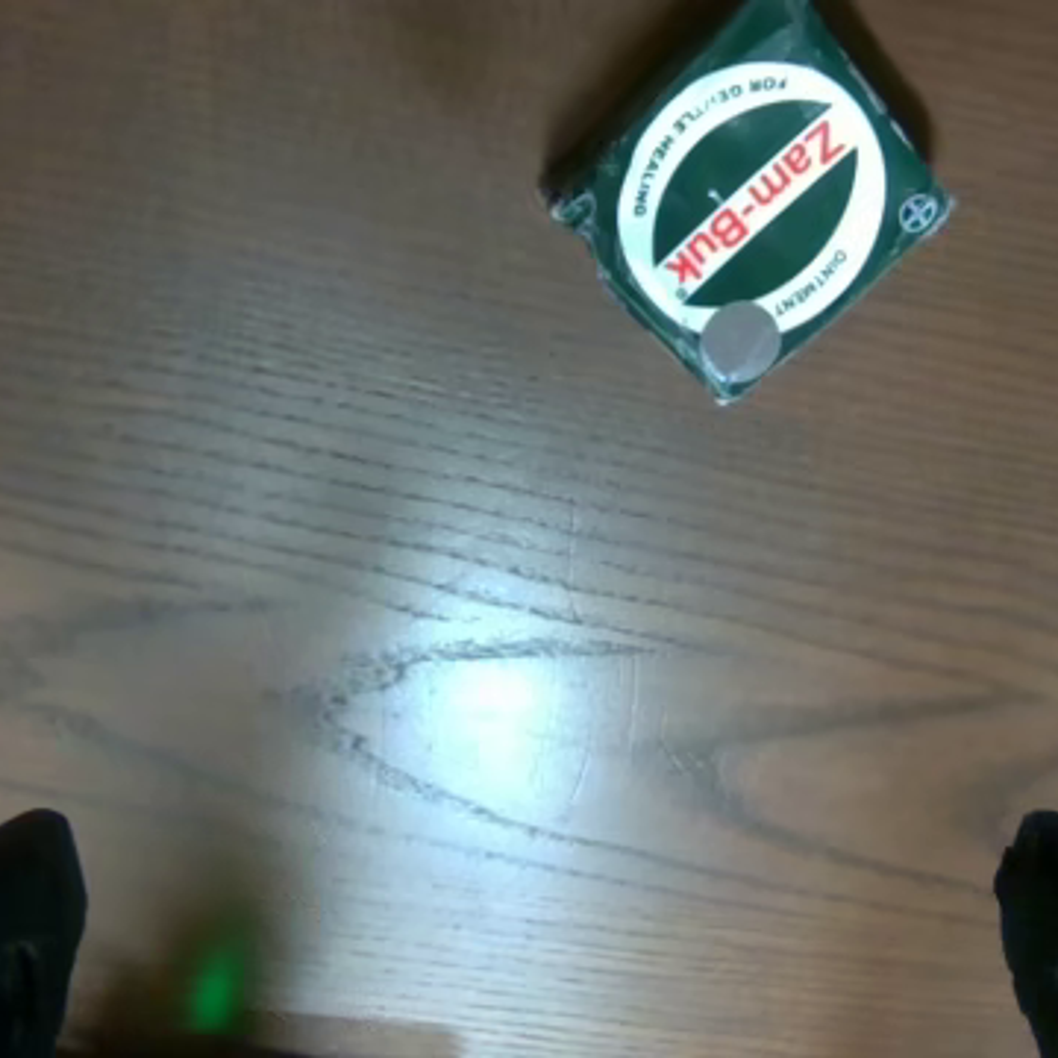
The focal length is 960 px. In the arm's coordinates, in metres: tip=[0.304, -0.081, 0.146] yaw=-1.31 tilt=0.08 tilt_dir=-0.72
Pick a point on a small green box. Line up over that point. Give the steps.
Small green box: at (750, 204)
Going straight down, the gripper lands at: (491, 411)
Error right in the picture ≈ 0.053 m
Error up in the picture ≈ 0.052 m
Picture right, in the arm's axes = (cos(yaw), sin(yaw)) = (cos(-1.31), sin(-1.31)) = (0.258, -0.966)
Picture up, in the arm's axes = (-sin(yaw), cos(yaw)) = (0.966, 0.258)
Move = error right × picture right + error up × picture up = 0.053 × (0.258, -0.966) + 0.052 × (0.966, 0.258) = (0.064, -0.038) m
Target = tip + move = (0.304, -0.081) + (0.064, -0.038) = (0.368, -0.119) m
Length of the move = √(0.064² + (-0.038)²) = 0.074 m
Lined up before moving (within 0.02 m)? 0.074 ≥ 0.02, so no
